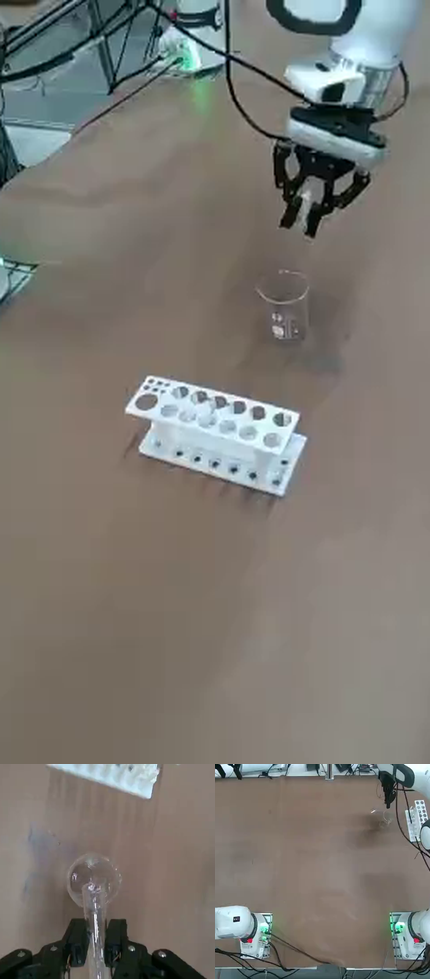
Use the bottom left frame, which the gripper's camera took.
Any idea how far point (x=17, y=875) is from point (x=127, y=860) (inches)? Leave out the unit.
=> 8.2
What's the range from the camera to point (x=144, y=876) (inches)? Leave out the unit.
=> 14.8
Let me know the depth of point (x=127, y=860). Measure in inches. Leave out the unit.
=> 14.4
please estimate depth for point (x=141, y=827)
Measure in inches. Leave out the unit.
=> 14.8
